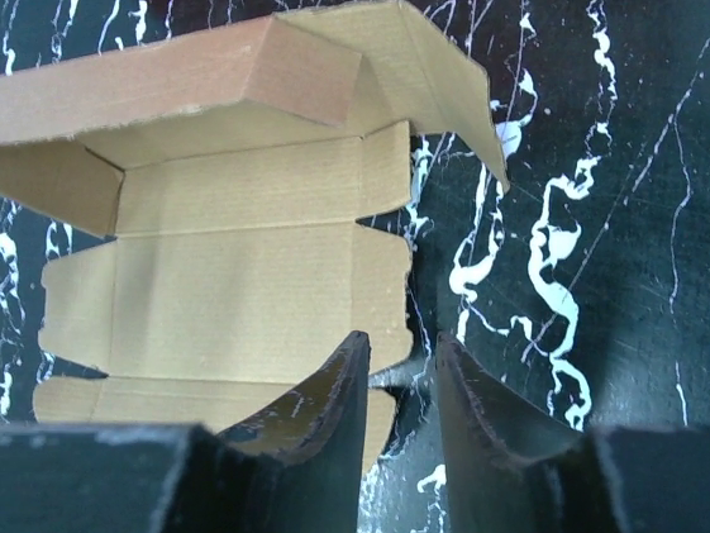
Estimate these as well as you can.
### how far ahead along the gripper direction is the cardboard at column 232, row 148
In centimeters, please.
Looks like 17.9 cm.

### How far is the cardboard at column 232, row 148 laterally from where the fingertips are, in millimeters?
From here, 107 mm to the left.

